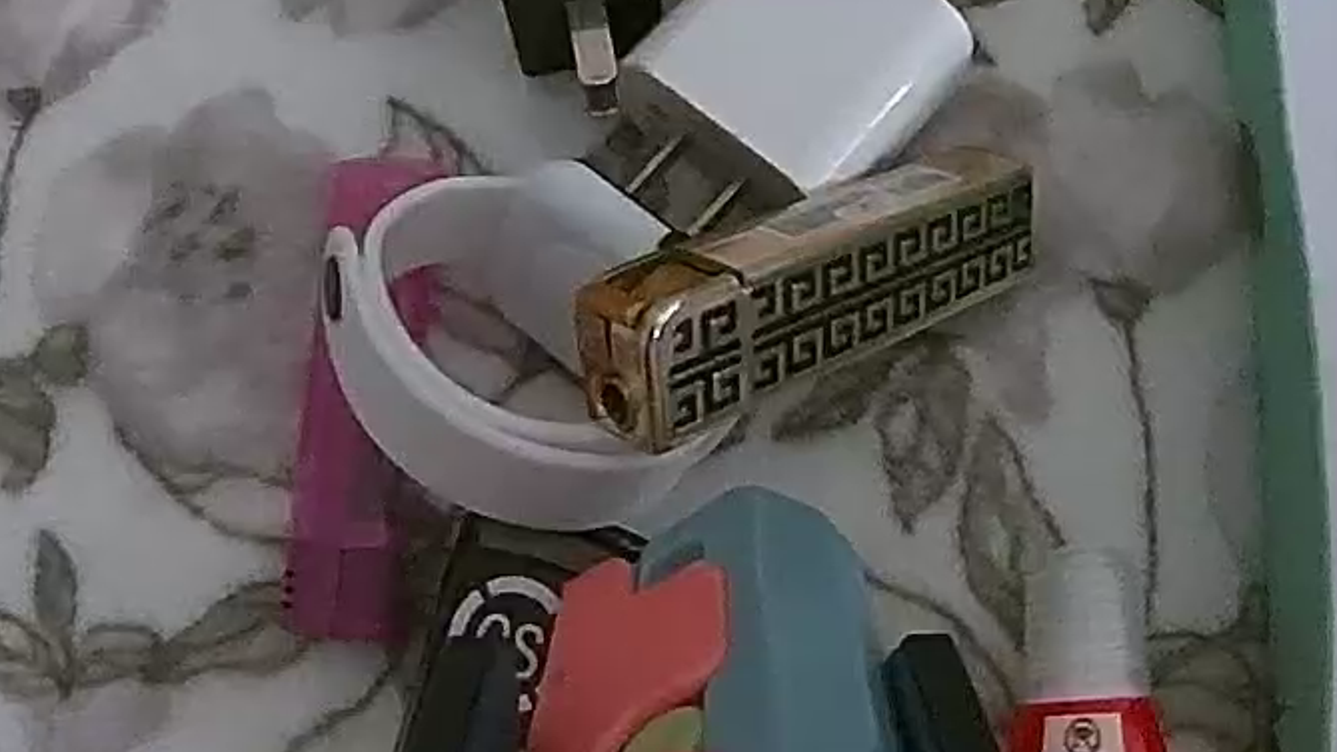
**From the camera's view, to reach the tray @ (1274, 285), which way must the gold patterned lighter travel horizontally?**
right

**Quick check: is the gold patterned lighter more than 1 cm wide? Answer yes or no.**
yes

